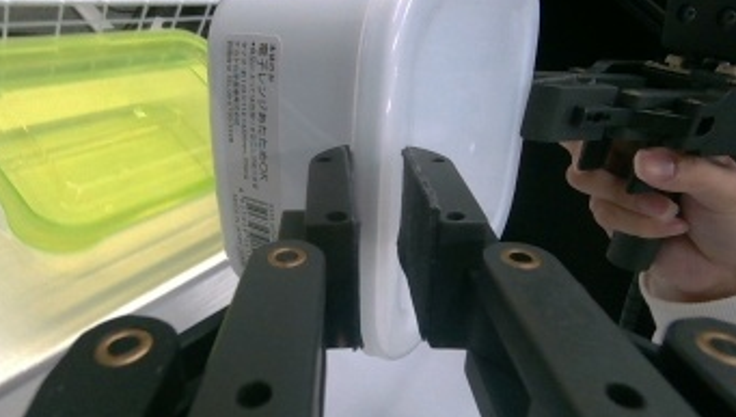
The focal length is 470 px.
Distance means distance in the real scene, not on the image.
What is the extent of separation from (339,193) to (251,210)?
0.090 m

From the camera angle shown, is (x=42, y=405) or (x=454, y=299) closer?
(x=42, y=405)

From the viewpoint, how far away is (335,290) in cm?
8.2

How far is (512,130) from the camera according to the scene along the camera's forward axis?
0.216 metres

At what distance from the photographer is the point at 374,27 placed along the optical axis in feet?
0.361

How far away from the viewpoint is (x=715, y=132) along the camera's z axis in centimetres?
20.2

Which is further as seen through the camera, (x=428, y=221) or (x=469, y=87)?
(x=469, y=87)

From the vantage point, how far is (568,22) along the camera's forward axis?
3.786 feet

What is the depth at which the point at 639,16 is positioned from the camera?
1058mm

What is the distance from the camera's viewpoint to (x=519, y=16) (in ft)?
0.618

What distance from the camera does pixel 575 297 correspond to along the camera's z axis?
0.225 ft

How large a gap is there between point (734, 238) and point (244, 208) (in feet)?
0.829

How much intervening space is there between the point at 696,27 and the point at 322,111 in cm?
22.0

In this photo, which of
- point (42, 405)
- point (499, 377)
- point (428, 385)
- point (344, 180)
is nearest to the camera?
point (42, 405)

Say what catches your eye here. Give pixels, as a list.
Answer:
- green container (59,135)

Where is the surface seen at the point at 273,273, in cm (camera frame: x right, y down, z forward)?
(-1.4, 1.0, 7.0)

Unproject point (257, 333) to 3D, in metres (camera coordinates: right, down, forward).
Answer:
(-0.014, 0.016, 0.058)
